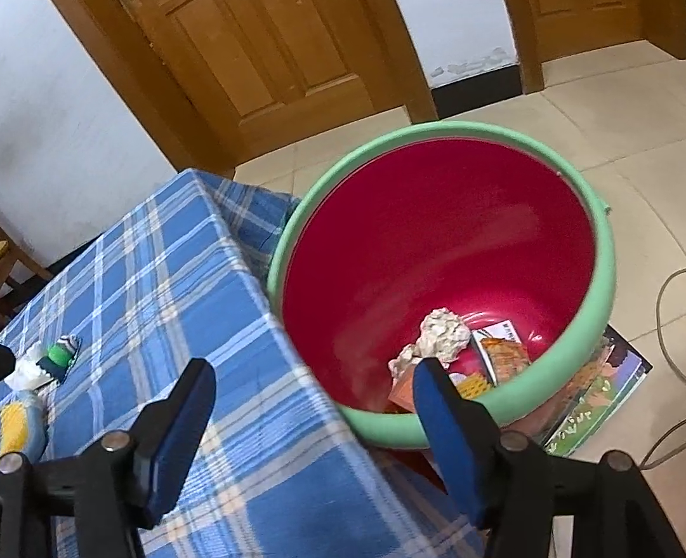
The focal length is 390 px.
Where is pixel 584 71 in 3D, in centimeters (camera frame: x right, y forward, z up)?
(98.2, 116.5, 80.2)

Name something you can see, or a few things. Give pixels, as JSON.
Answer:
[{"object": "cable", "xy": [659, 322]}]

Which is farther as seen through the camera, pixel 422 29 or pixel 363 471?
pixel 422 29

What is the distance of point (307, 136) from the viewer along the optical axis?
5.101ft

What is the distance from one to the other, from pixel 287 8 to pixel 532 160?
1.293 meters

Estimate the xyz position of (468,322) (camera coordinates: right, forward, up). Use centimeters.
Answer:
(14.7, 43.9, -5.1)

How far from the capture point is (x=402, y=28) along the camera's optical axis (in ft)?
3.367

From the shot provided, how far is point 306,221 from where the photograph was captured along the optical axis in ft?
1.049

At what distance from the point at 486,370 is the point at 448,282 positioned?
10.6 centimetres

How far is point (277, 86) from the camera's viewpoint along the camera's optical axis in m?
1.383

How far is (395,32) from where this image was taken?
40.84 inches

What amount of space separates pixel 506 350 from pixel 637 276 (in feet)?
1.821

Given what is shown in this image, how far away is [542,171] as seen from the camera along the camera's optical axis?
0.250 meters

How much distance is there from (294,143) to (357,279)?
1346 mm

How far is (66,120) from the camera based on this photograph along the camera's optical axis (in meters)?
1.129

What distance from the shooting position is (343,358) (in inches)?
14.05

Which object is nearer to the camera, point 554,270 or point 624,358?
point 554,270

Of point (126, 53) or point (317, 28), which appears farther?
point (317, 28)
